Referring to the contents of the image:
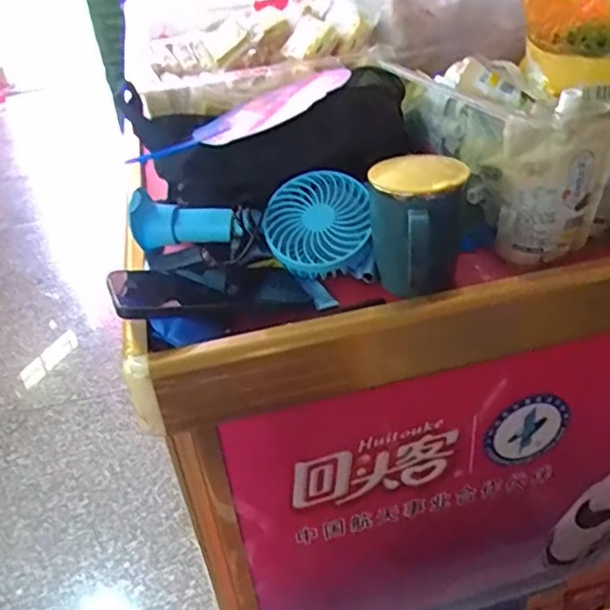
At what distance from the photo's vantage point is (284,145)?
536mm

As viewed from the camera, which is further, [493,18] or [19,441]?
[19,441]

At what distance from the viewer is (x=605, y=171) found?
0.489 metres

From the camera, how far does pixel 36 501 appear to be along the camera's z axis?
1166 mm

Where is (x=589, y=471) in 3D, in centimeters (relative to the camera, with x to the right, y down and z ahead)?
(30.5, 17.8, 64.2)

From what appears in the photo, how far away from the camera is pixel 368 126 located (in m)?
0.581

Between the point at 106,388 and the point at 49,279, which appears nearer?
the point at 106,388

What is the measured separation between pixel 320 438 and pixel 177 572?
26.38 inches

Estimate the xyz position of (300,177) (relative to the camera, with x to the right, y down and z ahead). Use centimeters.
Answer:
(-0.4, -11.9, 56.1)

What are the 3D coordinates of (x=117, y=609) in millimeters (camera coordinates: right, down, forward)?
(-309, 502, 988)

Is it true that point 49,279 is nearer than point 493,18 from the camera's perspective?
No

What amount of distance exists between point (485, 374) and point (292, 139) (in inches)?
10.58

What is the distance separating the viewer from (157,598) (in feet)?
3.301

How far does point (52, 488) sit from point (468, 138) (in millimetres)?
1048

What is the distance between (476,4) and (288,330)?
0.481m

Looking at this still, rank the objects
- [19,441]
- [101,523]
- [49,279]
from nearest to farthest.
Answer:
1. [101,523]
2. [19,441]
3. [49,279]

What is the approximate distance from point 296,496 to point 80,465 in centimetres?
83.1

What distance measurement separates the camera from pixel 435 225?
1.503 feet

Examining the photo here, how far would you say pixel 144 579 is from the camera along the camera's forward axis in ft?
3.402

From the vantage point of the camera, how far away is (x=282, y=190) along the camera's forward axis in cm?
55.8

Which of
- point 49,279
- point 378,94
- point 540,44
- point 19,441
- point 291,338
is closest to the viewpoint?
point 291,338

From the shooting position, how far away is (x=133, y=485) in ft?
3.951

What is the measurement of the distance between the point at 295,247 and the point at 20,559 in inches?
34.75
